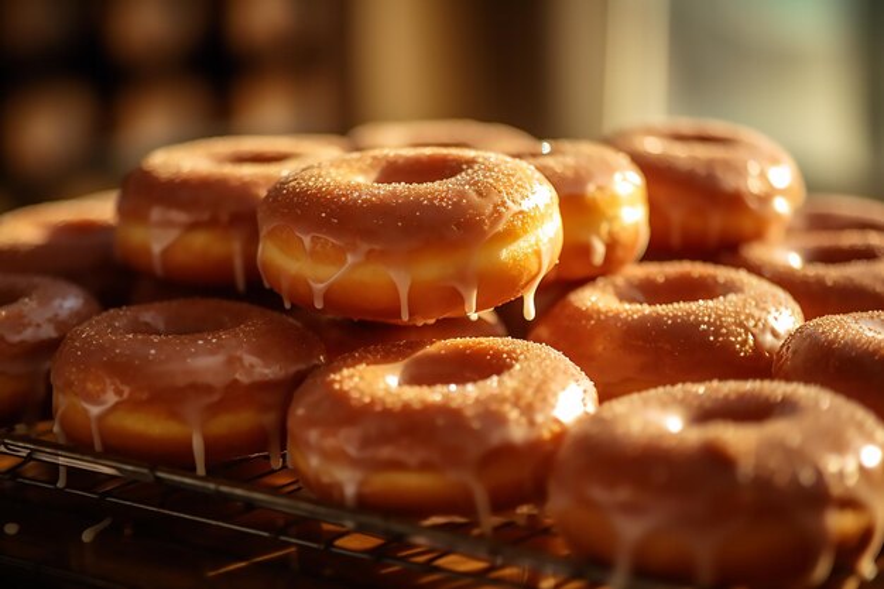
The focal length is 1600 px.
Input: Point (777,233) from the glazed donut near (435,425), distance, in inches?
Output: 9.1
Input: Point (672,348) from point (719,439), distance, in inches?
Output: 4.3
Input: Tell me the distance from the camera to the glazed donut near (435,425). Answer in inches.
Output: 18.2
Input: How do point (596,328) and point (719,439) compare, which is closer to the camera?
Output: point (719,439)
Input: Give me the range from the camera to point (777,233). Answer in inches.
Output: 25.2
